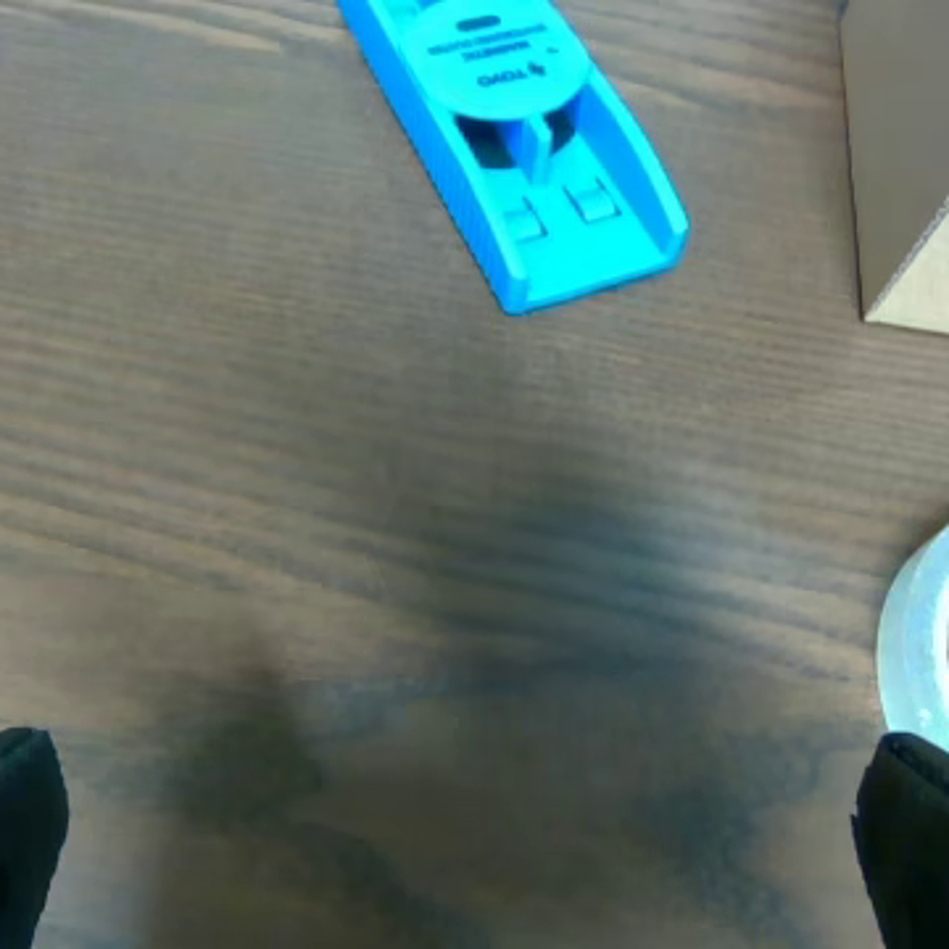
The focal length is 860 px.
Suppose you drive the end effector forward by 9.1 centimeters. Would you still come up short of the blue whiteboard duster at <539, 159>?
yep
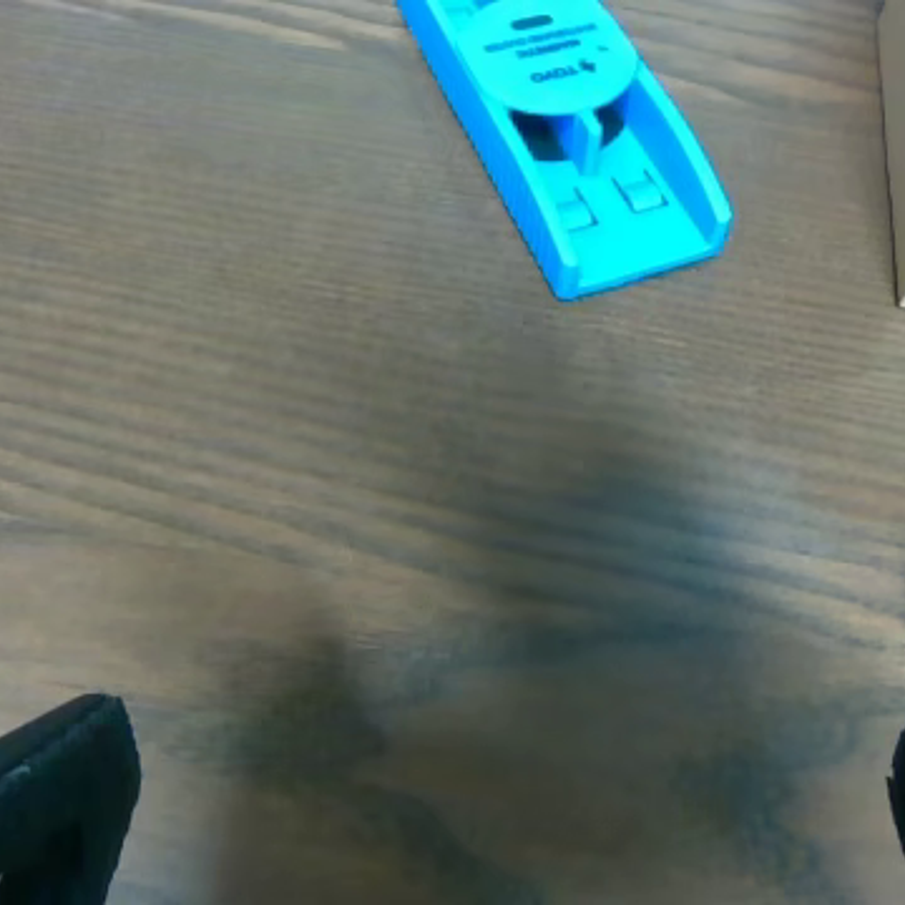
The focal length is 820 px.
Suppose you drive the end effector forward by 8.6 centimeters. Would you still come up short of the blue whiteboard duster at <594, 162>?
yep
